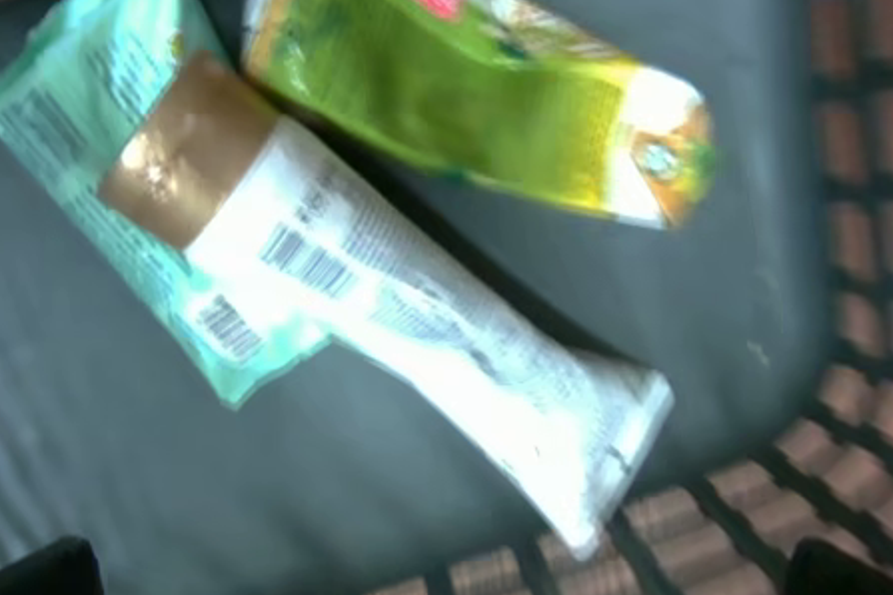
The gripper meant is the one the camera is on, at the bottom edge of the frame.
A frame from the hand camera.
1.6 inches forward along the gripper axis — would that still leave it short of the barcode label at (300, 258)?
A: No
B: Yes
B
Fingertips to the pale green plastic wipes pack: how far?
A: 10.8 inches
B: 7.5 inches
B
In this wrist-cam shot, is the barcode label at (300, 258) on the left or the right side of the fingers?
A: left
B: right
A
